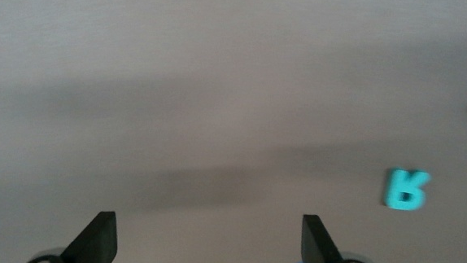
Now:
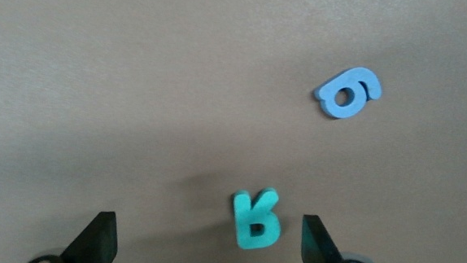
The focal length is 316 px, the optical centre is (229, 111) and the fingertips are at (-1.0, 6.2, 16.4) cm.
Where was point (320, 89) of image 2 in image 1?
out of view
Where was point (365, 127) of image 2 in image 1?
out of view
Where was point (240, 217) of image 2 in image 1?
[394, 186]
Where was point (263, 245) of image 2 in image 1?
[409, 208]
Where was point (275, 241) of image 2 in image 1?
[420, 207]
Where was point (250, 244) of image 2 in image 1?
[398, 206]
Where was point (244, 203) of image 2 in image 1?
[402, 176]
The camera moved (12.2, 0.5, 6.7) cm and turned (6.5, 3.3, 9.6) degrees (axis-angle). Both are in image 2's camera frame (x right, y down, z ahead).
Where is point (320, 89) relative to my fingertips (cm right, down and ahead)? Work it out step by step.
Same point in image 1: out of view, so can't triangulate
Depth by eye ≈ 17.2 cm
Right of the camera = (x - centre x) × depth / focal length = (320 - 229) × 17.2 / 316 = 5.0 cm
Down from the camera = (y - centre y) × depth / focal length = (89 - 111) × 17.2 / 316 = -1.2 cm
From the fingertips = (right, down, depth) - fingertips = (5.0, -1.2, 17.2) - (-1.0, 6.2, 16.4) = (6.0, -7.4, 0.8) cm
Between the fingers? no
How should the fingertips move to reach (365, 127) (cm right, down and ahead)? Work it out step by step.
Same point in image 1: out of view, so can't triangulate
Depth by eye ≈ 18.4 cm
Right of the camera = (x - centre x) × depth / focal length = (365 - 229) × 18.4 / 316 = 7.9 cm
Down from the camera = (y - centre y) × depth / focal length = (127 - 111) × 18.4 / 316 = 0.9 cm
From the fingertips = (right, down, depth) - fingertips = (7.9, 0.9, 18.4) - (-1.0, 6.2, 16.4) = (8.9, -5.3, 2.0) cm
Between the fingers? no
